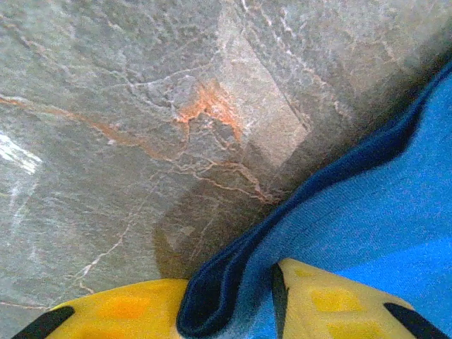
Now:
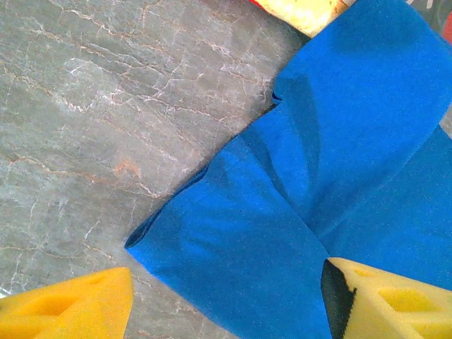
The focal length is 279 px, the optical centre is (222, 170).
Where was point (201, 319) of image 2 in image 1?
out of view
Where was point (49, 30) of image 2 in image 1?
out of view
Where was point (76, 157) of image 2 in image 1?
[62, 54]
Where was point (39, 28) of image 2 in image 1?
out of view
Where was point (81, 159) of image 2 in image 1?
[79, 67]
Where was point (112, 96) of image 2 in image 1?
out of view
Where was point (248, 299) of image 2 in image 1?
out of view
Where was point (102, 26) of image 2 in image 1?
out of view
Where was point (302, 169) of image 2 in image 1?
out of view
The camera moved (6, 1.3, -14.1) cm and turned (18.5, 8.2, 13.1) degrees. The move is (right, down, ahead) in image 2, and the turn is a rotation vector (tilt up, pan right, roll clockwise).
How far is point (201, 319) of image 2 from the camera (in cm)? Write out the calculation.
In image 1: out of view, so can't triangulate
Estimated depth ≈ 24.1 cm
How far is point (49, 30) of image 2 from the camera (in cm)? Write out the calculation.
In image 1: out of view, so can't triangulate
Estimated depth ≈ 18.5 cm
